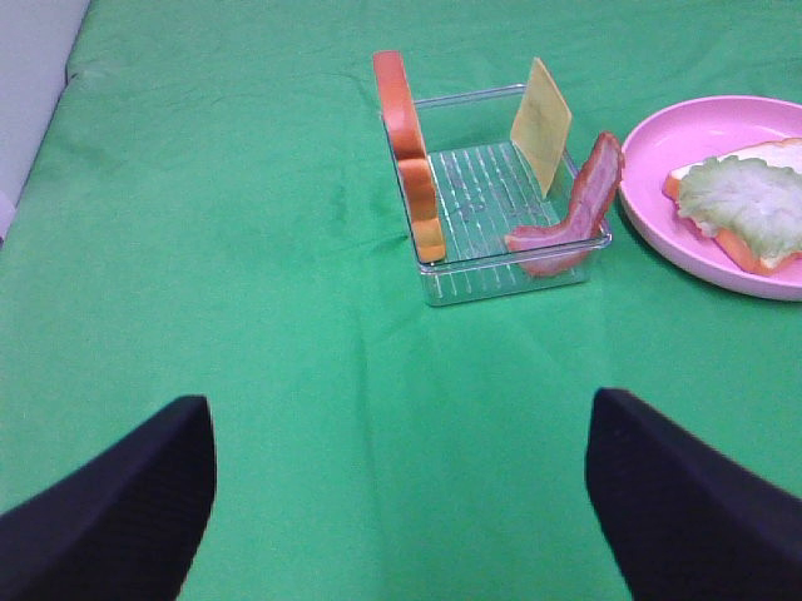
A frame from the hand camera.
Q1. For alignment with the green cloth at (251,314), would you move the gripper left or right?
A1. left

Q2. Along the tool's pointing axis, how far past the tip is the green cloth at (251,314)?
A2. 0.315 meters

